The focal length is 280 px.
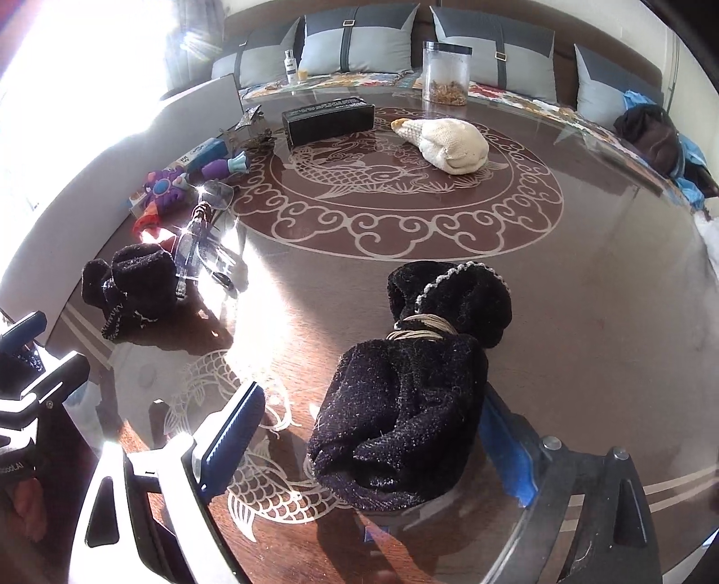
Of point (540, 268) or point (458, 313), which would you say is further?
point (540, 268)

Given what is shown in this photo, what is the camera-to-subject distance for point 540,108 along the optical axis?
66.1 cm

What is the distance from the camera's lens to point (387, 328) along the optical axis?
0.458 ft

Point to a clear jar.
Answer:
[444, 74]

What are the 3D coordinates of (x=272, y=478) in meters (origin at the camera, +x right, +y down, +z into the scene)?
(-0.041, 0.075, 0.101)

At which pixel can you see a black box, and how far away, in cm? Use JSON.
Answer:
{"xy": [327, 119], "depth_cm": 25.7}

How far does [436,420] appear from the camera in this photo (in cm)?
6.9

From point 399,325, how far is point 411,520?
8.2 cm

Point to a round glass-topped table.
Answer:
(584,251)

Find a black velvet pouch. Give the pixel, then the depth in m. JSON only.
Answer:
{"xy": [404, 404], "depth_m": 0.077}

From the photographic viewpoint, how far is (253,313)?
14.9 cm

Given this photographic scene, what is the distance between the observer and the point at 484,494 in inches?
3.58

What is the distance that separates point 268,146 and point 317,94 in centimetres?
29.7

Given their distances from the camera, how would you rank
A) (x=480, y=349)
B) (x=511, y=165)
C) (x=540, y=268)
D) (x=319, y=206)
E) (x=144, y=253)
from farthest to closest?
(x=511, y=165), (x=319, y=206), (x=540, y=268), (x=144, y=253), (x=480, y=349)

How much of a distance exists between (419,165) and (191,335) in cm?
23.2

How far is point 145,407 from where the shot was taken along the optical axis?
11.8 centimetres

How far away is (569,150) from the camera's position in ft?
0.92

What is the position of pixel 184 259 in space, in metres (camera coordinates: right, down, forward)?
(-0.119, -0.032, 0.153)

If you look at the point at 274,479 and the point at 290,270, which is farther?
the point at 290,270

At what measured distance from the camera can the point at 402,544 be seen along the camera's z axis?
0.08m

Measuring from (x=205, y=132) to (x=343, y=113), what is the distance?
242 mm
